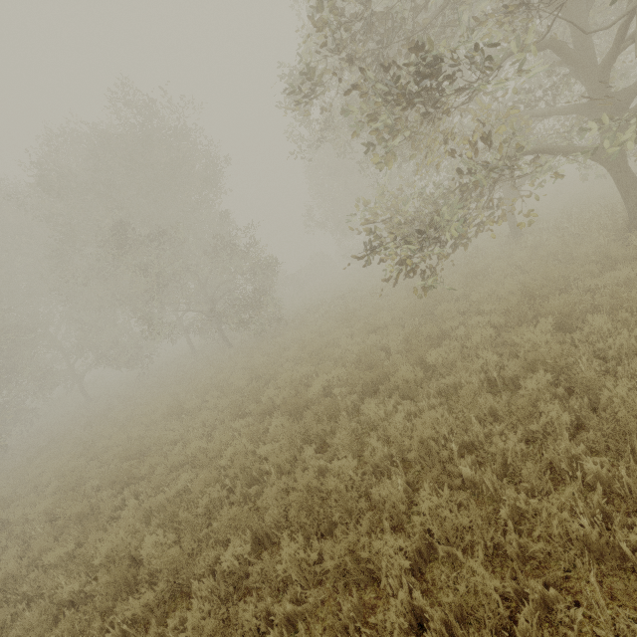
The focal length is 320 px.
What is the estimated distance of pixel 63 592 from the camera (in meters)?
5.02

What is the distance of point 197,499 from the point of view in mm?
5676

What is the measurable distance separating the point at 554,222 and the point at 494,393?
9.80 metres

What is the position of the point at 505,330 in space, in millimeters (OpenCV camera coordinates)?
(4193, 280, 7156)

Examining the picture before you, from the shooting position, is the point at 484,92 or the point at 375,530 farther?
the point at 484,92

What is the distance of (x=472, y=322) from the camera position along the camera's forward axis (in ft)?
24.9

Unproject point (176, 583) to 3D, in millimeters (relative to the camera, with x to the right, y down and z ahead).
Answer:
(-2000, 3741, 4492)

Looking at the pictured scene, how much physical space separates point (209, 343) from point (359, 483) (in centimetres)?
2299

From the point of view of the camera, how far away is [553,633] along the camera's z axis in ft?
8.19

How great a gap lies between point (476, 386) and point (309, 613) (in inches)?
156

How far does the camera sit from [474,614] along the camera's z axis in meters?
2.82

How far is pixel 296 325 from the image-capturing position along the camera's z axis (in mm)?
17219

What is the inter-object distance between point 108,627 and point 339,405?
449 cm

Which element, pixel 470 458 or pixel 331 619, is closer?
pixel 331 619

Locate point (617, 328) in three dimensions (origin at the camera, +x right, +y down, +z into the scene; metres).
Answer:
(4.83, 0.17, 5.15)

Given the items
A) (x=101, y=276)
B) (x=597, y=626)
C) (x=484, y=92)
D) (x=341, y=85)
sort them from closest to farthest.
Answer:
(x=597, y=626) → (x=484, y=92) → (x=341, y=85) → (x=101, y=276)

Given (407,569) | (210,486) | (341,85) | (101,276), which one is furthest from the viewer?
(101,276)

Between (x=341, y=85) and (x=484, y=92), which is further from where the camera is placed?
(x=341, y=85)

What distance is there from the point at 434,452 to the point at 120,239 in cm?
1537

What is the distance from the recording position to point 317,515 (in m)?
4.25

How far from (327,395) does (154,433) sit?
7.09 m

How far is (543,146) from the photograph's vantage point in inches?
301
